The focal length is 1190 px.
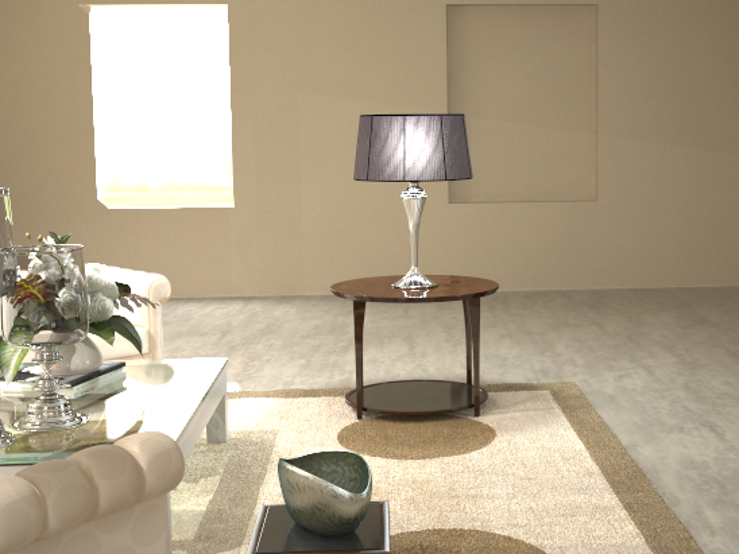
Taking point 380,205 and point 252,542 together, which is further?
point 380,205

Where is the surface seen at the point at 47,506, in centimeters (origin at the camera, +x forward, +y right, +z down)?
(216, -56, 40)

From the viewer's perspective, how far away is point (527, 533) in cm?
333

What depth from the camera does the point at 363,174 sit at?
15.2 ft

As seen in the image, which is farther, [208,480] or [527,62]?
[527,62]

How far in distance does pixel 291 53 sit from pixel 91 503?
6047 mm

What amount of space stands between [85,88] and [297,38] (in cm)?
142

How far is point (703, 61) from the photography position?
7.96 meters

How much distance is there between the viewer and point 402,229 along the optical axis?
8123mm

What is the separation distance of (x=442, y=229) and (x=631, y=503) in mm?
4682

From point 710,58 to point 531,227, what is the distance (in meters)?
1.67

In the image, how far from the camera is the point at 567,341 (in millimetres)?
6244

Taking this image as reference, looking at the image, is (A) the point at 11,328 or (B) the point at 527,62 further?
(B) the point at 527,62

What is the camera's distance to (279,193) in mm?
8092

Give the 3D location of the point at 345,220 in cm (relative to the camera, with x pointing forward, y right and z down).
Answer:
(811, -16, -38)

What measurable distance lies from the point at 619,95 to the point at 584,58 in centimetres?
36

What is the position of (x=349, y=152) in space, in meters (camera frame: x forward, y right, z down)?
(8.06, -0.13, -0.84)

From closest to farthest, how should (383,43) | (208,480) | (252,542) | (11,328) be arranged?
(252,542)
(11,328)
(208,480)
(383,43)

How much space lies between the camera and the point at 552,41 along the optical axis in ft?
26.6

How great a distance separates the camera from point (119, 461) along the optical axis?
2.30 metres

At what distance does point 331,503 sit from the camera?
2.83 metres

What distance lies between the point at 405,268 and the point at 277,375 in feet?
8.82

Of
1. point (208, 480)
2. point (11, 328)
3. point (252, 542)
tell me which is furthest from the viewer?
point (208, 480)
